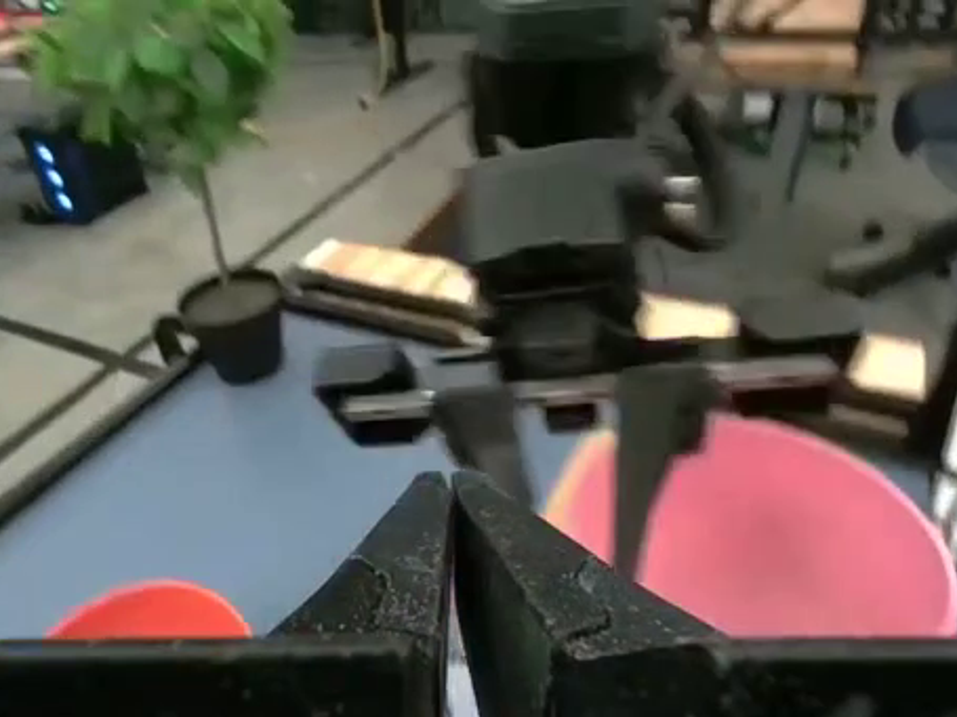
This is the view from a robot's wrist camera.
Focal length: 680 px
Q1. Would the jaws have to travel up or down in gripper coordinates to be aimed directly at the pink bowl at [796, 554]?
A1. down

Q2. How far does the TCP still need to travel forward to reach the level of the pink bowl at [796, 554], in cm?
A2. ~18.1 cm

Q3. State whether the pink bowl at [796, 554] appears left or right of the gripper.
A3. right

